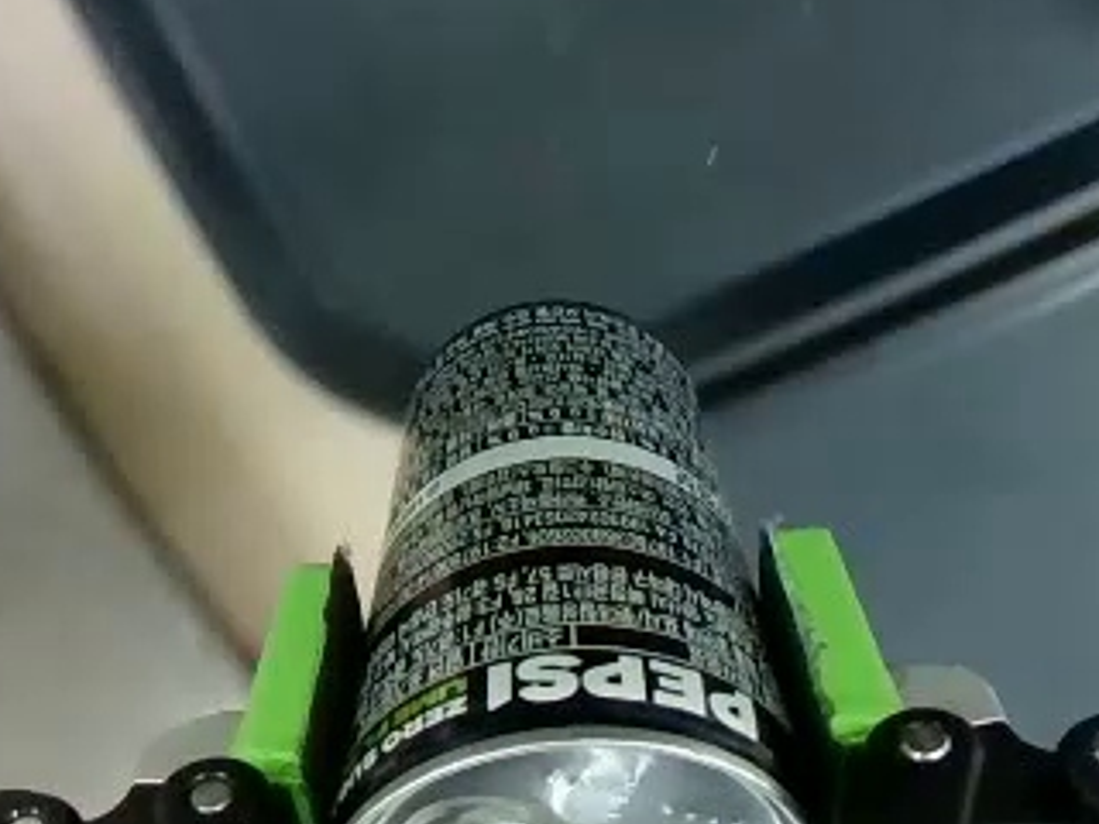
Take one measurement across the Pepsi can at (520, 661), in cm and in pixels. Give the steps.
Real size ≈ 4.1 cm
Edges: (362, 666), (763, 655)
Apparent size = √((763 − 362)² + (666 − 655)²) = 401 px
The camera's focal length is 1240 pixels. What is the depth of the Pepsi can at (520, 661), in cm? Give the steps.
Distance from the camera = focal length × real size / apparent size = 1240 × 4.1 / 401 = 12.7 cm
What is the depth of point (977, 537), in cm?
30.8
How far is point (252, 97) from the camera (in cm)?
26.8
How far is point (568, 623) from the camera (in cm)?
11.2
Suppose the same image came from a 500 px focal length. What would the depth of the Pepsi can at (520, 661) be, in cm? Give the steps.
Distance from the camera = focal length × real size / apparent size = 500 × 4.1 / 401 = 5.1 cm
